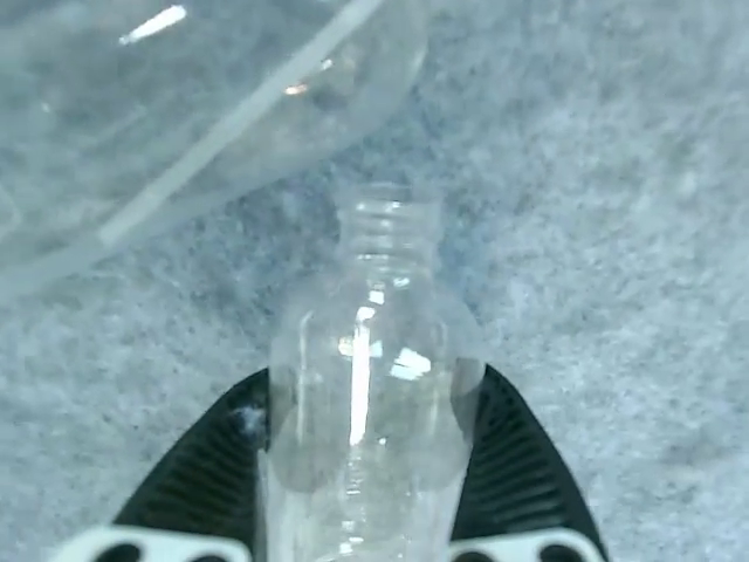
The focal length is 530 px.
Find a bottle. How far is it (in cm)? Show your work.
Pixel: (378, 350)
Endpoints: (270, 370), (481, 377)
Size in the image = sqrt((481 - 270)^2 + (377 - 370)^2) = 211 px
Physical size ≈ 4.6 cm
Distance = focal length * physical size / size in the image = 530 * 4.6 / 211 = 11.6 cm
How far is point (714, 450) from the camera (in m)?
0.131
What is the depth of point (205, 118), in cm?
10.4
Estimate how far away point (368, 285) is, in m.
0.109
